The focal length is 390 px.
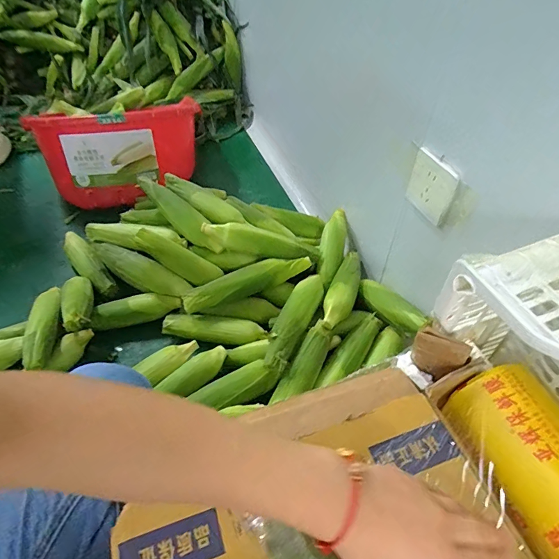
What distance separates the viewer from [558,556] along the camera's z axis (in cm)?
35.1

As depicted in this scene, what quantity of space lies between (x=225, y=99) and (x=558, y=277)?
132.8 centimetres

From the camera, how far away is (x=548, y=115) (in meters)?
1.589

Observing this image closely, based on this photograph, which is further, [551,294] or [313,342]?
[313,342]

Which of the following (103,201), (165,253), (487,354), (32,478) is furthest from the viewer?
(103,201)

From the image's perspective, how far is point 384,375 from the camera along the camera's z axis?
0.448 metres

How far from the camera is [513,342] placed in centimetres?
51.7

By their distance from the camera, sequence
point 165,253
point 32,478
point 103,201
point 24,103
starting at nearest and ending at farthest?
point 32,478, point 165,253, point 103,201, point 24,103

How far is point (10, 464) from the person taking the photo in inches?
8.78

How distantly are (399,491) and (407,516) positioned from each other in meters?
0.016

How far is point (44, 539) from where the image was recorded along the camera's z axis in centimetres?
33.5

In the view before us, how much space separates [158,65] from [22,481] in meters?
1.449

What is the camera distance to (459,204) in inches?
22.19

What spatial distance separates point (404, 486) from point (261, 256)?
60.0 centimetres

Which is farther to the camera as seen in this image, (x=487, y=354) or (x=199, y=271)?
(x=199, y=271)

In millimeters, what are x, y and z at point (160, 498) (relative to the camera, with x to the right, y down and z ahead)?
(-75, 138, 246)

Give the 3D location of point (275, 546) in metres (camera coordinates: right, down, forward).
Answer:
(-0.003, 0.203, 0.298)

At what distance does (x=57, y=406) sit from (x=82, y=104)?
155.1cm

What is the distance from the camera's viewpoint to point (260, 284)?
2.614 ft

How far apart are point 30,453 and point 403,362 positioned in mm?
377

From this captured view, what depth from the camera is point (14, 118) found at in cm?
131.5

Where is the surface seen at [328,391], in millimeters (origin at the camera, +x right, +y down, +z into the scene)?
(55, 125, 437)
